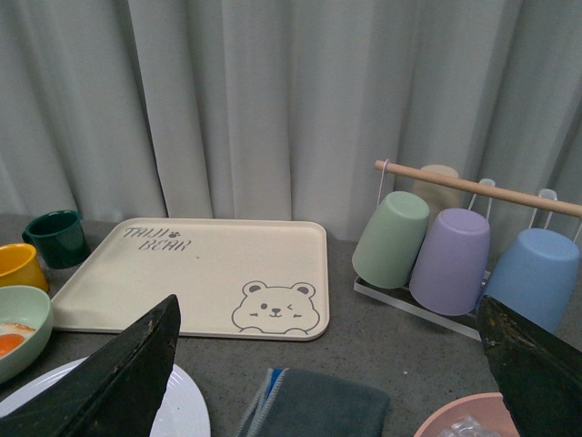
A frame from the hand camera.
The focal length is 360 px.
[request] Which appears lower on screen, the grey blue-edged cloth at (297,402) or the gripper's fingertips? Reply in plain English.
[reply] In the picture, the grey blue-edged cloth at (297,402) appears lower than the gripper's fingertips.
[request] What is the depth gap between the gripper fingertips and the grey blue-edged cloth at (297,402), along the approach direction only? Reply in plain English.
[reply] About 15 centimeters, forward only.
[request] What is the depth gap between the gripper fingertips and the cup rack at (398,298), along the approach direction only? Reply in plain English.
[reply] About 30 centimeters, forward only.
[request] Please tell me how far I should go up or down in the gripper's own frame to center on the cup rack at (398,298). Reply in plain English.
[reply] In the gripper's frame, the vertical correction needed to align with the cup rack at (398,298) is 26 centimeters down.
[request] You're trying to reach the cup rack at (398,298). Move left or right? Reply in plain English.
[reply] It's right for the cup rack at (398,298).
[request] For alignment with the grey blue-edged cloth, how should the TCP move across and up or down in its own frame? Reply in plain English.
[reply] Translate 0 centimeters to the left and 26 centimeters down.
